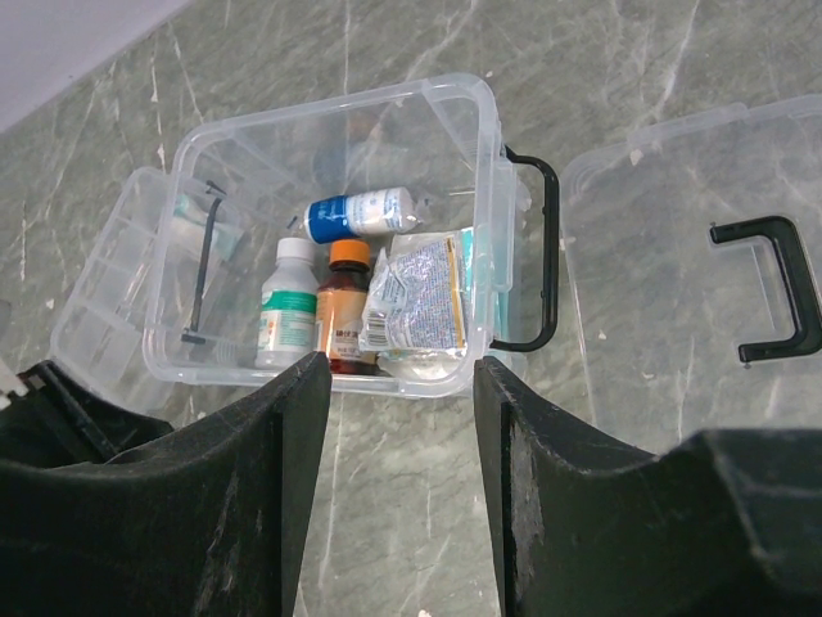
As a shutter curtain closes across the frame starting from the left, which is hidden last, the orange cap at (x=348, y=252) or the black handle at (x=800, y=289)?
the black handle
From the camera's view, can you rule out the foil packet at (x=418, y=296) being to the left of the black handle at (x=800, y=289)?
no
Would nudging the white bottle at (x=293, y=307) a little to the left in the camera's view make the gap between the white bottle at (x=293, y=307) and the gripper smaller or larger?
larger
